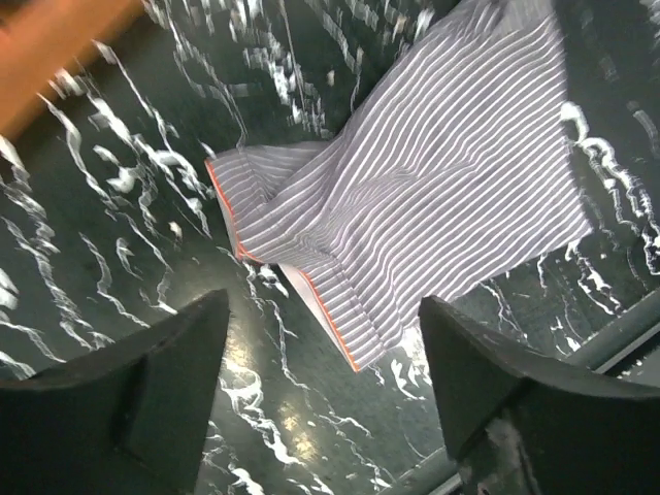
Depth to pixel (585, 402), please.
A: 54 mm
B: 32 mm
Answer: A
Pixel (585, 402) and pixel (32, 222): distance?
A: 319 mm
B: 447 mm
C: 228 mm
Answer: A
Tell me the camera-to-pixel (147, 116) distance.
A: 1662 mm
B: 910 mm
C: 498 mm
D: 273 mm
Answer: D
